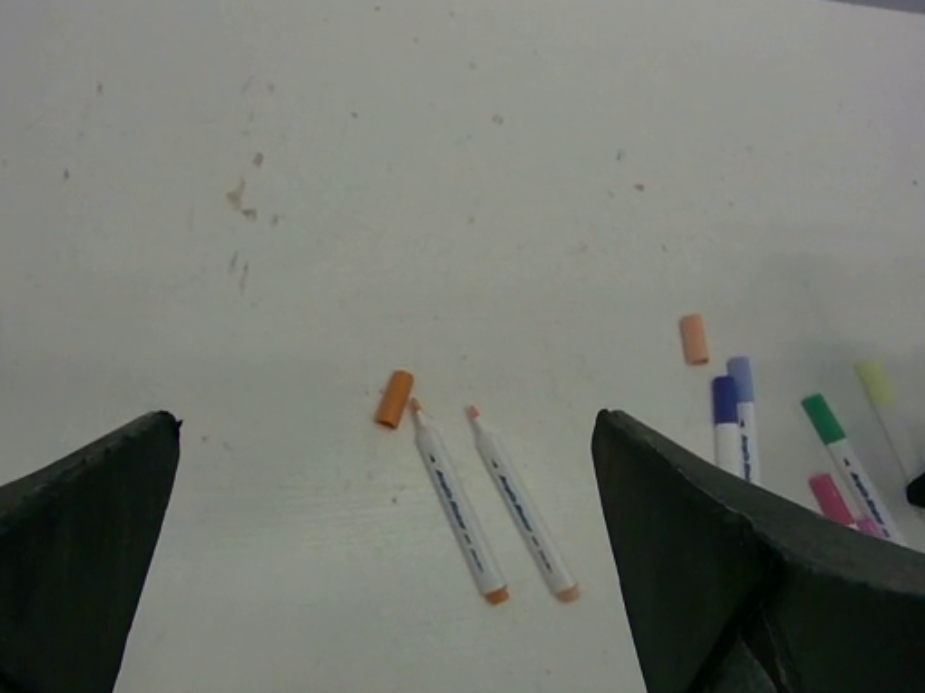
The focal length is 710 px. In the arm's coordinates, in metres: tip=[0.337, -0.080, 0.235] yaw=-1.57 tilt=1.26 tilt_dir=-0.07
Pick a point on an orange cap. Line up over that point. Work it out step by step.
Orange cap: at (395, 395)
Spot straight below the gripper: (320, 531)
Offset right in the picture ~ 0.036 m
Offset up in the picture ~ 0.070 m
Picture right, in the arm's axes = (cos(yaw), sin(yaw)) = (cos(-1.57), sin(-1.57)) = (0.001, -1.000)
Picture up, in the arm's axes = (-sin(yaw), cos(yaw)) = (1.000, 0.001)
Move = offset right * picture right + offset up * picture up = 0.036 * (0.001, -1.000) + 0.070 * (1.000, 0.001) = (0.070, -0.036) m
New position = tip + move = (0.337, -0.080) + (0.070, -0.036) = (0.407, -0.116) m
Distance to move = sqrt(0.070**2 + (-0.036)**2) = 0.079 m
Already lined up (within 0.02 m)? 0.079 >= 0.02, so no
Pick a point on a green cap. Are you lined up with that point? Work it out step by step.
Green cap: at (829, 431)
Spot straight below the gripper: (320, 531)
Offset right in the picture ~ 0.312 m
Offset up in the picture ~ 0.063 m
Picture right, in the arm's axes = (cos(yaw), sin(yaw)) = (cos(-1.57), sin(-1.57)) = (0.001, -1.000)
Picture up, in the arm's axes = (-sin(yaw), cos(yaw)) = (1.000, 0.001)
Move = offset right * picture right + offset up * picture up = 0.312 * (0.001, -1.000) + 0.063 * (1.000, 0.001) = (0.063, -0.312) m
New position = tip + move = (0.337, -0.080) + (0.063, -0.312) = (0.400, -0.392) m
Distance to move = sqrt(0.063**2 + (-0.312)**2) = 0.318 m
Lined up (within 0.02 m)? 0.318 >= 0.02, so no
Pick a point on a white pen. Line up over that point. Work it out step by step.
White pen: at (533, 527)
Spot straight below the gripper: (320, 531)
Offset right in the picture ~ 0.113 m
Offset up in the picture ~ 0.004 m
Picture right, in the arm's axes = (cos(yaw), sin(yaw)) = (cos(-1.57), sin(-1.57)) = (0.001, -1.000)
Picture up, in the arm's axes = (-sin(yaw), cos(yaw)) = (1.000, 0.001)
Move = offset right * picture right + offset up * picture up = 0.113 * (0.001, -1.000) + 0.004 * (1.000, 0.001) = (0.004, -0.113) m
New position = tip + move = (0.337, -0.080) + (0.004, -0.113) = (0.341, -0.193) m
Distance to move = sqrt(0.004**2 + (-0.113)**2) = 0.113 m
Already lined up (within 0.02 m)? 0.113 >= 0.02, so no
